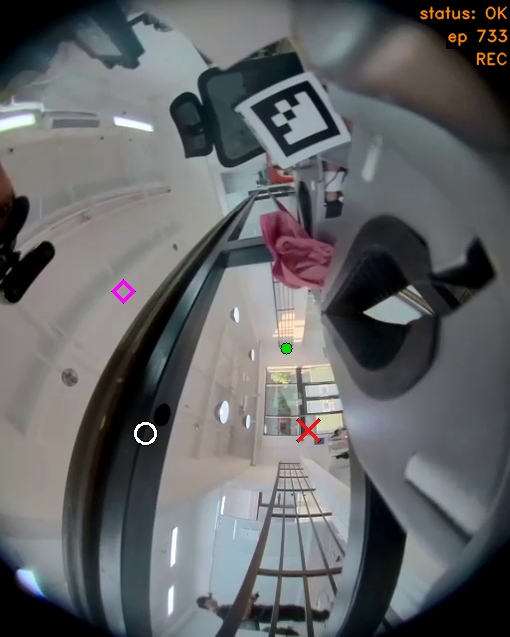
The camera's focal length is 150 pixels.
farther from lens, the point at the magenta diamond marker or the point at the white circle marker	point at the magenta diamond marker
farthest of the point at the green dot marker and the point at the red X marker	point at the green dot marker
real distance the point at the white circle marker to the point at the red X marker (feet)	24.2
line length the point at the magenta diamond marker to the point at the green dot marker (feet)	25.1
